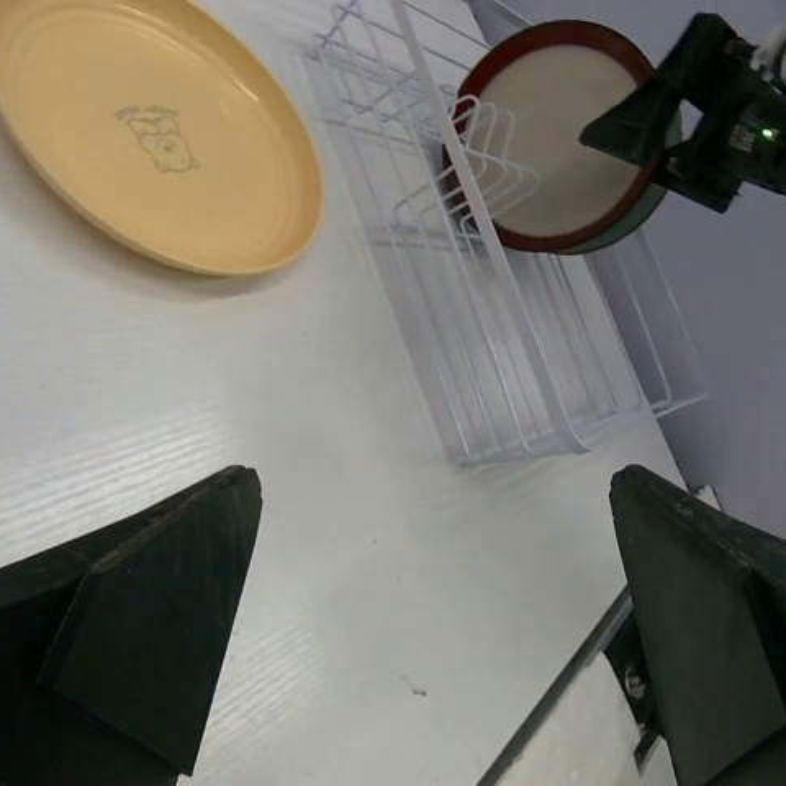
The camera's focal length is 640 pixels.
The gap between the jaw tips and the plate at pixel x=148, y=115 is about 13.6 in.
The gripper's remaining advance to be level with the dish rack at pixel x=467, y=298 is 14.0 in.
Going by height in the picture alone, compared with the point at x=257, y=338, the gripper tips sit lower.
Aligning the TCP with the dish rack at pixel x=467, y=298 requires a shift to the right.
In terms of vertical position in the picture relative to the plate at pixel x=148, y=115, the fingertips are further down.
